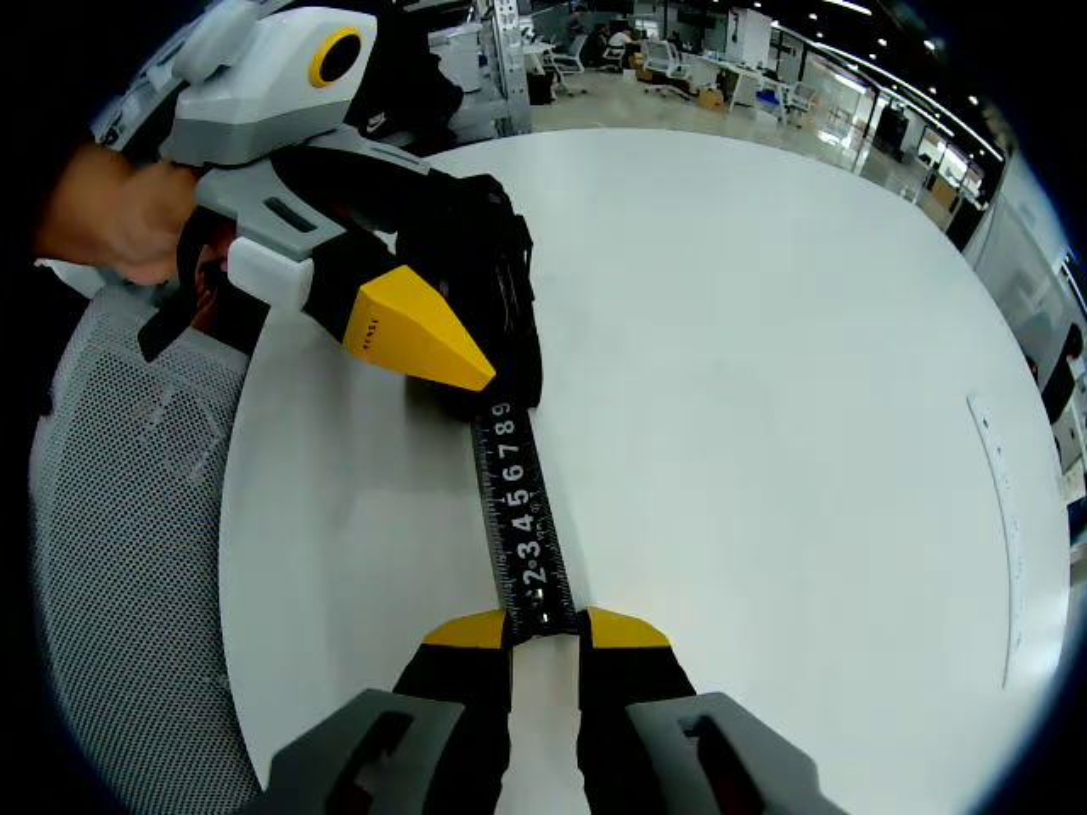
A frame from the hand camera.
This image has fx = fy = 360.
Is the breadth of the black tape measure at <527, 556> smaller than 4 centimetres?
Yes.

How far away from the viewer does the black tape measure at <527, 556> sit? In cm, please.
11.4

